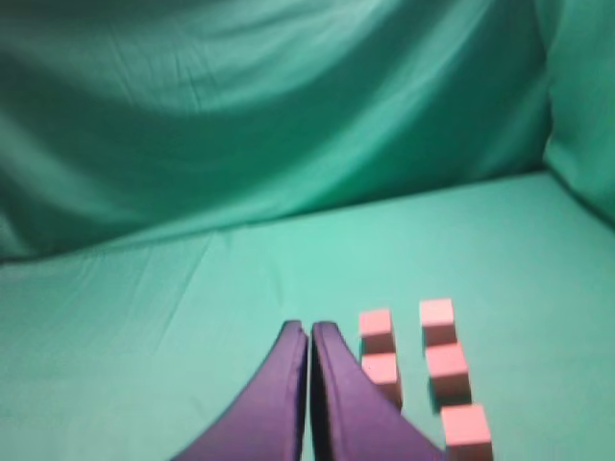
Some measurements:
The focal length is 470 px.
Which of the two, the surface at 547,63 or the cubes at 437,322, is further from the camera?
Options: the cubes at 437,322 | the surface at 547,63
the surface at 547,63
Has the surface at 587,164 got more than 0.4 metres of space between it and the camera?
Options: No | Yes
Yes
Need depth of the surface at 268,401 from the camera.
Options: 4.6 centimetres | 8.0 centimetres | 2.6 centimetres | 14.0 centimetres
8.0 centimetres
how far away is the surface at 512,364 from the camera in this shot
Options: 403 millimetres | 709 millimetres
403 millimetres
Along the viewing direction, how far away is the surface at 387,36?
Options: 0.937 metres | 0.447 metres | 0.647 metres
0.647 metres
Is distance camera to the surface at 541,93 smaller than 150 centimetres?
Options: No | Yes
Yes
